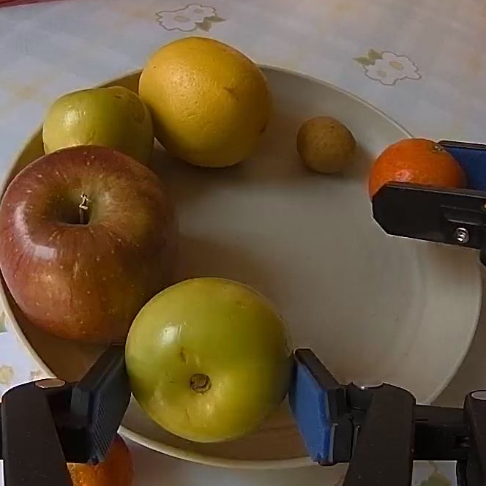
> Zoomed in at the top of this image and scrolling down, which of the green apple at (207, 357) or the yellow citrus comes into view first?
the yellow citrus
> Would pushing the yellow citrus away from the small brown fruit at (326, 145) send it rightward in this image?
no
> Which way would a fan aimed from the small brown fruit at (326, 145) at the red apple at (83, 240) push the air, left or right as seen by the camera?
left
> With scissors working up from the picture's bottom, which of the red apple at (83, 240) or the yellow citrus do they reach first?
the red apple
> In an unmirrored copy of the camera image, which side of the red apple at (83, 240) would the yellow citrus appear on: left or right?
right
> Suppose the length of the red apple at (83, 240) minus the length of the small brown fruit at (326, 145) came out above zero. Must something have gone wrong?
no
